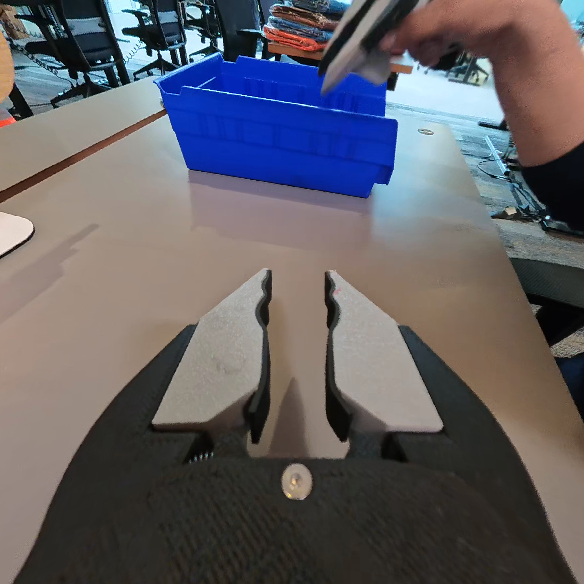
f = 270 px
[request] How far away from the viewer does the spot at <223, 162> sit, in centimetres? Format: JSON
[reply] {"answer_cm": 37.2}
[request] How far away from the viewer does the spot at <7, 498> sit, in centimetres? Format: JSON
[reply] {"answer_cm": 14.3}
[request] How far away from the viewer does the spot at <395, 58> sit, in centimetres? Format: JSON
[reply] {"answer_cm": 138.6}
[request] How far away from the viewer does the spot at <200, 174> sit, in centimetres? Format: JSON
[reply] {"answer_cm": 38.7}
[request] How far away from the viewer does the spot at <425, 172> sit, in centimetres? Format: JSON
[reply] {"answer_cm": 44.8}
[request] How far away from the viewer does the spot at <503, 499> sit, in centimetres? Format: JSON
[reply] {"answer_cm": 4.9}
